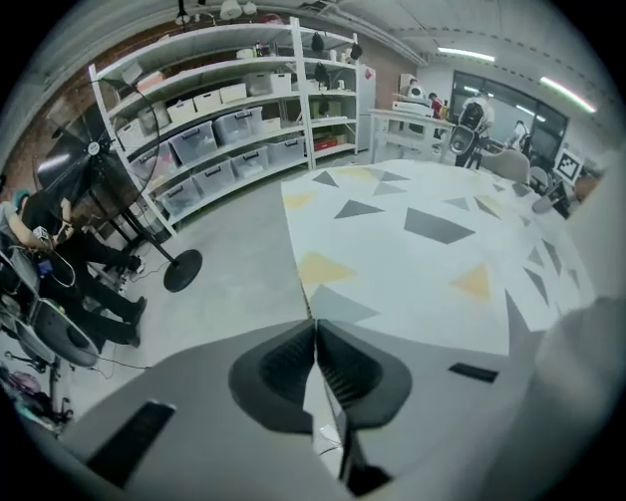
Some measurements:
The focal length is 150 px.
Q: Is it the point at (280, 301) or the point at (285, 114) that's closer to the camera?
A: point at (280, 301)
Q: Would you say the point at (190, 331) is behind the point at (203, 258), depth-wise, from the camera's view? True or false?
A: False
Q: closer to camera: the point at (216, 242) or the point at (185, 318)?
A: point at (185, 318)
